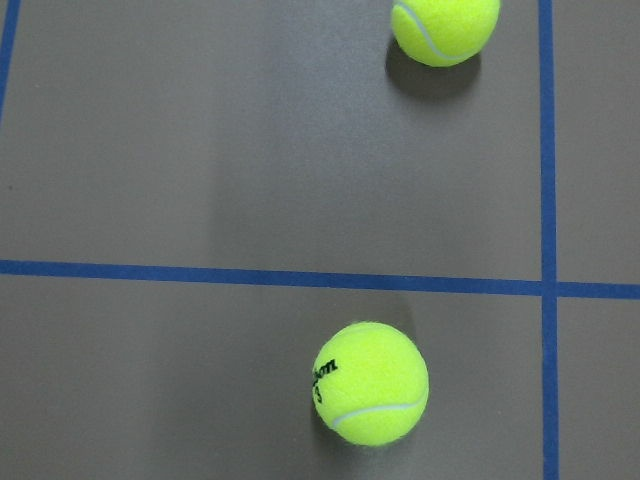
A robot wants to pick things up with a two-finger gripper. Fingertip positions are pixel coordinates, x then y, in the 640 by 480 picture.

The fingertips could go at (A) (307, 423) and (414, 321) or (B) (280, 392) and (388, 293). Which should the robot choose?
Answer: A

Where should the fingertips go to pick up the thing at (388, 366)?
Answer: [[298, 407], [437, 351]]

